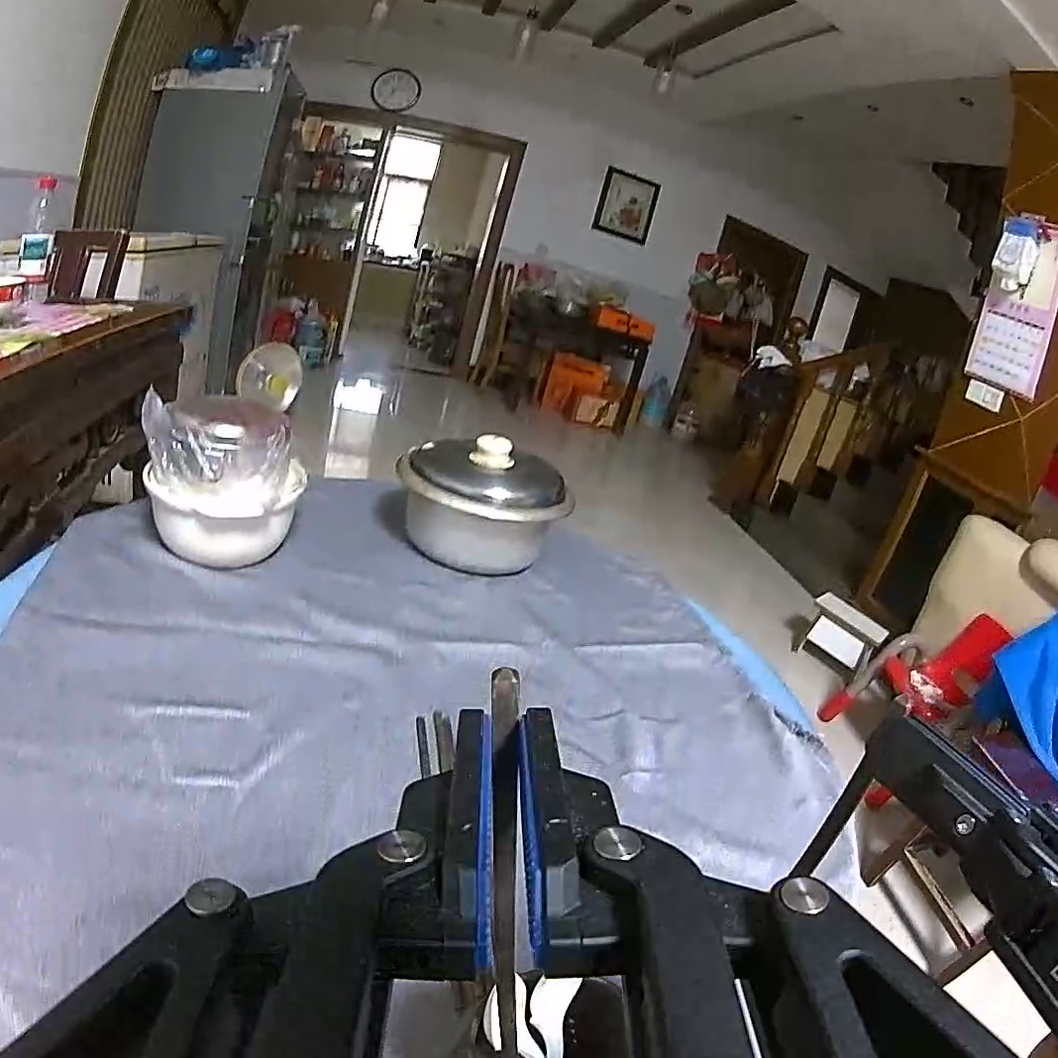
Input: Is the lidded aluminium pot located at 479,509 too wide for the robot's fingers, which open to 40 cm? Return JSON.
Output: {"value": false}
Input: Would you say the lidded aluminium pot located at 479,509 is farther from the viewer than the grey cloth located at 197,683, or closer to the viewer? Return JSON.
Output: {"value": "farther"}
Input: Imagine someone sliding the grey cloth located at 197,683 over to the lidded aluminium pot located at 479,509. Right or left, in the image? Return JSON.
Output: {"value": "right"}
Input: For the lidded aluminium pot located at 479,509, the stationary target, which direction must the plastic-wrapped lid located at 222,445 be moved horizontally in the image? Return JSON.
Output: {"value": "right"}
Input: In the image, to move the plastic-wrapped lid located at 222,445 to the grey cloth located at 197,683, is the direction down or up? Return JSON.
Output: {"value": "down"}
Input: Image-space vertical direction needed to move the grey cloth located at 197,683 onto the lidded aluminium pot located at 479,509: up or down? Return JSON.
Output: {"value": "up"}
